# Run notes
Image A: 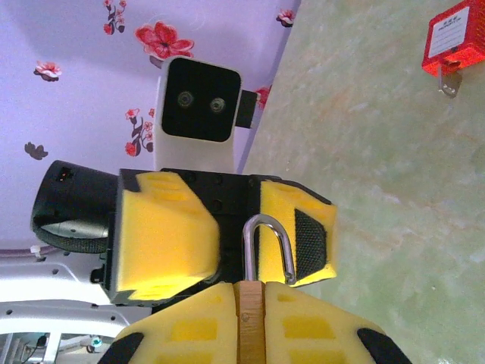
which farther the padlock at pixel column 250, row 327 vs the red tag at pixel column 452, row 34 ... the red tag
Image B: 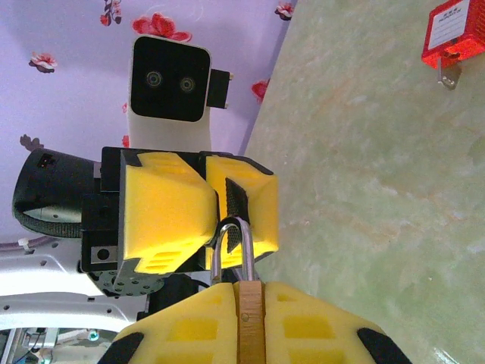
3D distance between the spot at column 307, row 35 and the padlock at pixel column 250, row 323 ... 51 cm
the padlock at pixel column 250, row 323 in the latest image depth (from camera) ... 8 cm
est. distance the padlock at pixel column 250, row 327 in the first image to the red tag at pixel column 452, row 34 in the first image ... 26 cm
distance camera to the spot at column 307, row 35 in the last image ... 49 cm
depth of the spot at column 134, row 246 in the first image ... 9 cm
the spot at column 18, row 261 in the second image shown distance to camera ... 27 cm
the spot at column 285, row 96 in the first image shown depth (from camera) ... 53 cm
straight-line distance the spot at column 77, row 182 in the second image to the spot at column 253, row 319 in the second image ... 18 cm
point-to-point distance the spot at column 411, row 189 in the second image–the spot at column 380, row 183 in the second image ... 3 cm
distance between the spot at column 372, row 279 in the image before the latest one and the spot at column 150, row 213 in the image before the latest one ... 23 cm
